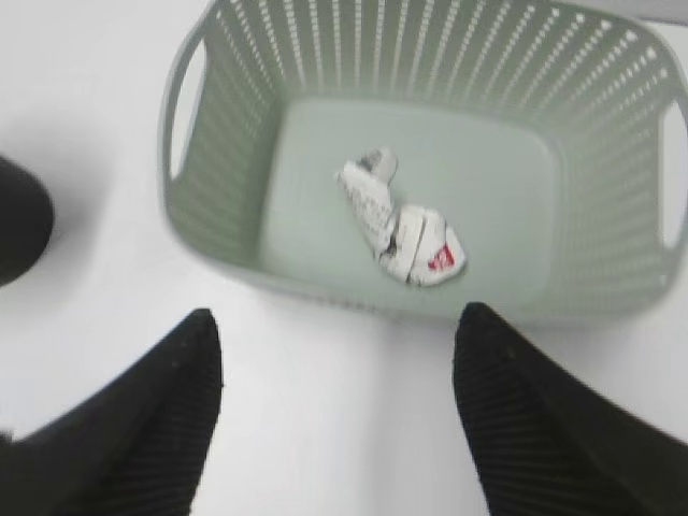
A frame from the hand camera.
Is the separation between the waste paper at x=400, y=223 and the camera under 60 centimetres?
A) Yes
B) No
A
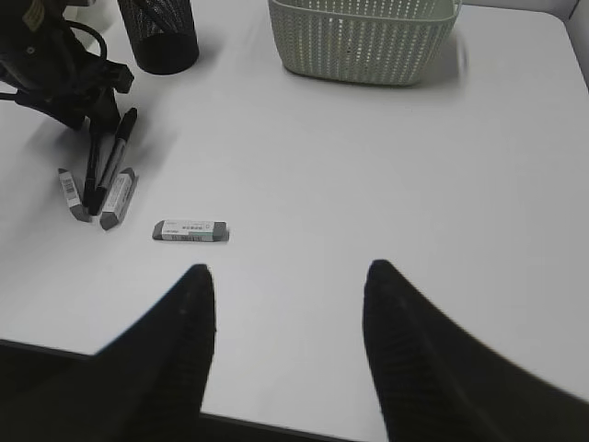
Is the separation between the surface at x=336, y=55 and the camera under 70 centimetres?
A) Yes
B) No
A
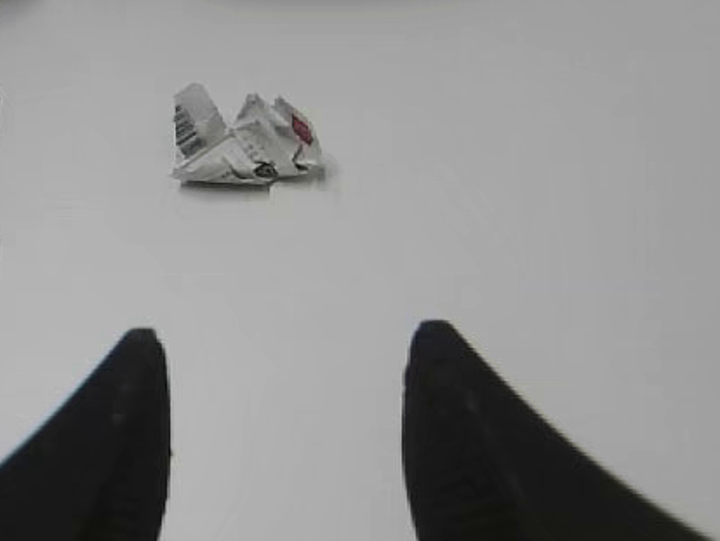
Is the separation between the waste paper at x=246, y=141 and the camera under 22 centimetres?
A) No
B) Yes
A
